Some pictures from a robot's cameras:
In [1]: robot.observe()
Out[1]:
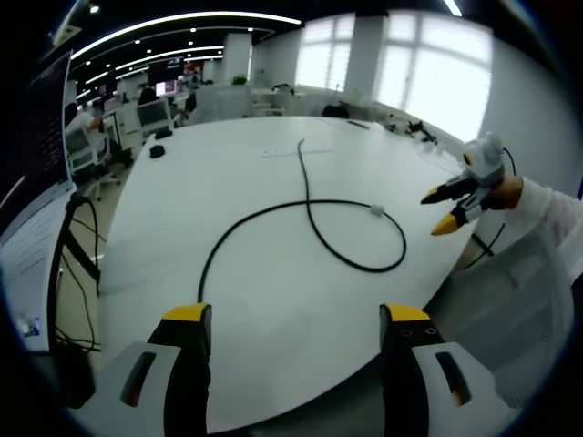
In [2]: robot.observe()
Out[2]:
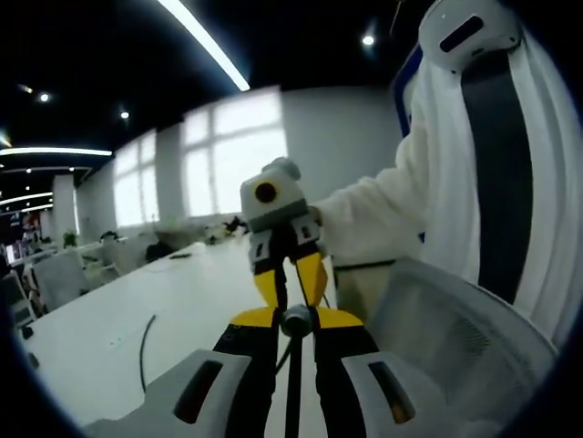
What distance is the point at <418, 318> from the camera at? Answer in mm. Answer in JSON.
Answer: {"answer_mm": 191}
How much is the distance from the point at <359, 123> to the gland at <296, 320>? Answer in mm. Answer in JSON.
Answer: {"answer_mm": 2666}
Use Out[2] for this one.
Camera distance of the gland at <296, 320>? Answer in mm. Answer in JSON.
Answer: {"answer_mm": 111}
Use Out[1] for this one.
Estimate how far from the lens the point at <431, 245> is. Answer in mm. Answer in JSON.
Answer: {"answer_mm": 359}
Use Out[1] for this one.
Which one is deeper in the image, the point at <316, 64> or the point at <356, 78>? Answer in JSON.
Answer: {"answer": "point at <316, 64>"}
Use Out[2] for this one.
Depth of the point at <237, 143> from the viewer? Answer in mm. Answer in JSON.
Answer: {"answer_mm": 2470}
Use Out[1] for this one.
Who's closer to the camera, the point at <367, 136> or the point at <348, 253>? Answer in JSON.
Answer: {"answer": "point at <348, 253>"}
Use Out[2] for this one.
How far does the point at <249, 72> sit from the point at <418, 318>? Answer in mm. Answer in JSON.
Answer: {"answer_mm": 3011}
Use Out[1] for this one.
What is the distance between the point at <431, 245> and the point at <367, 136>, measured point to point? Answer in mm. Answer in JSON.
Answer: {"answer_mm": 849}
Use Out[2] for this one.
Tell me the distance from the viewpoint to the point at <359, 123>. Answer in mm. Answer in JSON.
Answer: {"answer_mm": 2238}
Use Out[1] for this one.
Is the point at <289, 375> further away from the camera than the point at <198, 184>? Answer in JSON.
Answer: {"answer": false}
